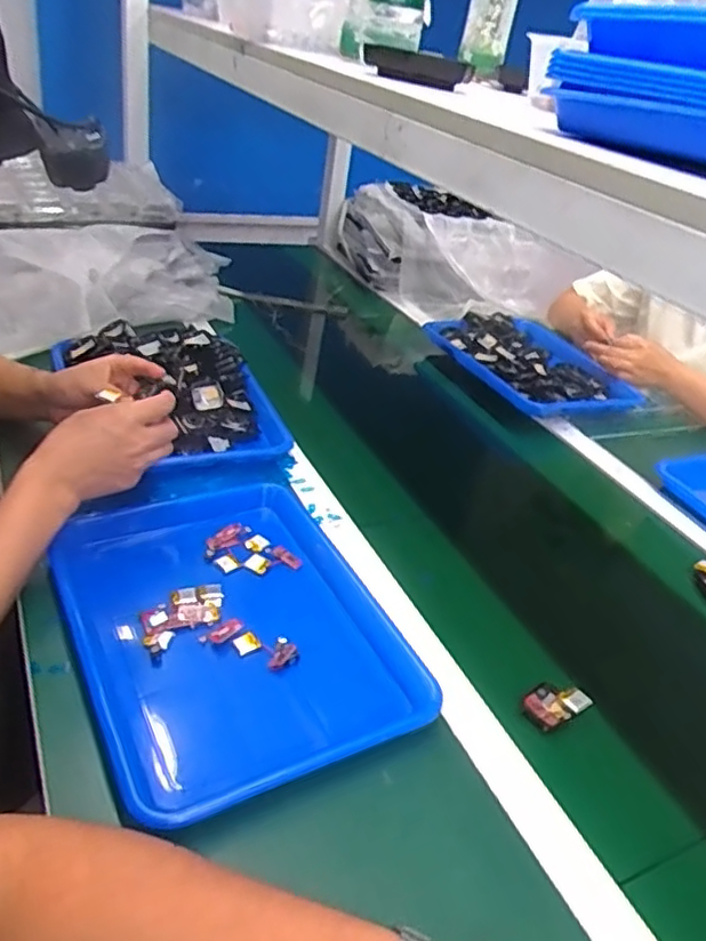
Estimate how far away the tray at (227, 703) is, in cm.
62.2
